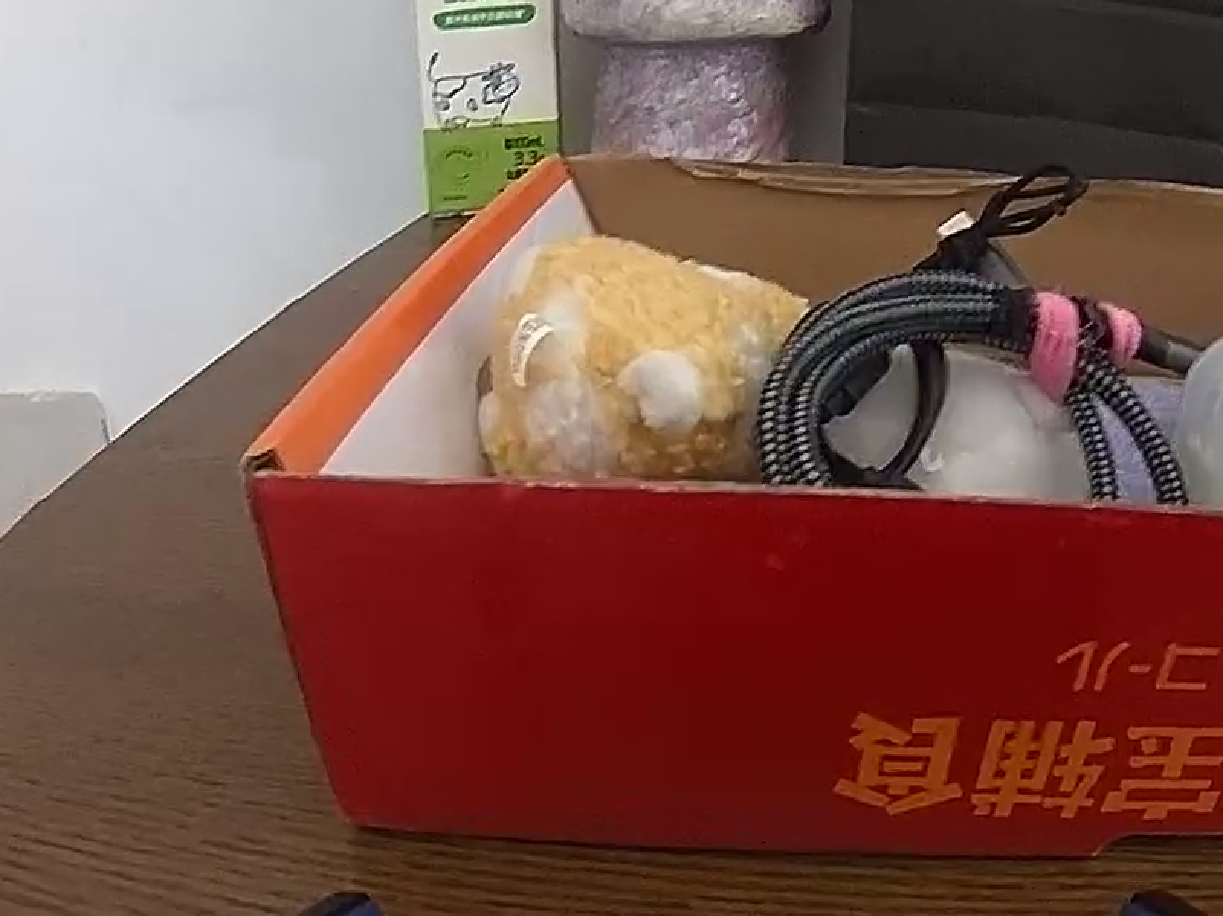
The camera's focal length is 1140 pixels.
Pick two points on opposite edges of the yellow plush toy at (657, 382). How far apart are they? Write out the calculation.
Physical span ≈ 5.1 cm
Edges: (494, 338), (752, 408)
Span in pixels = sqrt((752 - 494)^2 + (408 - 338)^2) = 267 px
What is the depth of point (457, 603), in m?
0.16
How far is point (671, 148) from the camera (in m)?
0.54
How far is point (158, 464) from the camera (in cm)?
32.5
